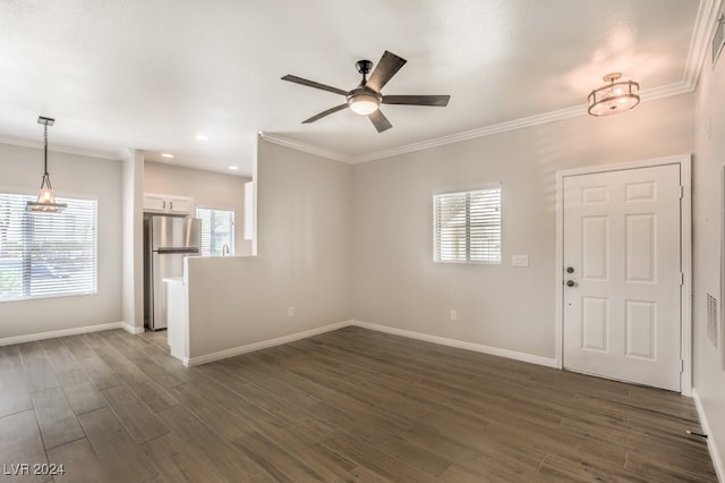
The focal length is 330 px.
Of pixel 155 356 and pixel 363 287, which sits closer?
pixel 155 356

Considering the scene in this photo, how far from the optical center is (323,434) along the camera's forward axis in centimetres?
245

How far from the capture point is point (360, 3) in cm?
203

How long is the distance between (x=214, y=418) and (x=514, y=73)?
3.81 metres

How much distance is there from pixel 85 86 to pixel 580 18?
160 inches

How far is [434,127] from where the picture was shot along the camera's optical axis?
420 centimetres

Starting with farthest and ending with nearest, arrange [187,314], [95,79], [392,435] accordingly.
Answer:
[187,314] → [95,79] → [392,435]

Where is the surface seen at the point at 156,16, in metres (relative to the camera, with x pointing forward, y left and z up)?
(2.12, 1.31, 1.43)

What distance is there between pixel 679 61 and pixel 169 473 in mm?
4762

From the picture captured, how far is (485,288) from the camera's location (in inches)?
167

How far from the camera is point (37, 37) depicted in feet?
7.59

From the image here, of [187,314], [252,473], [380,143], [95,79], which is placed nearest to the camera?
[252,473]

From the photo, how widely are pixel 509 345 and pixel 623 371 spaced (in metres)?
1.10

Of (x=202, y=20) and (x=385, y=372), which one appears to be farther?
(x=385, y=372)

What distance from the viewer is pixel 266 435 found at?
2434mm

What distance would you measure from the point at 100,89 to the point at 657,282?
5.57 meters

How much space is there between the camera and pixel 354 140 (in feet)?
15.6

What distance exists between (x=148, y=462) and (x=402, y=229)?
3931 millimetres

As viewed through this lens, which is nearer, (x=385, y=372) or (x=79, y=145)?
(x=385, y=372)

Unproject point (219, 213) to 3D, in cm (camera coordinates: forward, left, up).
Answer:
(702, 302, 59)

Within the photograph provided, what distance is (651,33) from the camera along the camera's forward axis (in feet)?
7.66

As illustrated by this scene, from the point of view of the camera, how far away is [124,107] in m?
3.53

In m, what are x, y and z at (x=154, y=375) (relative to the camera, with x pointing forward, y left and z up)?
(3.52, 2.20, -1.42)
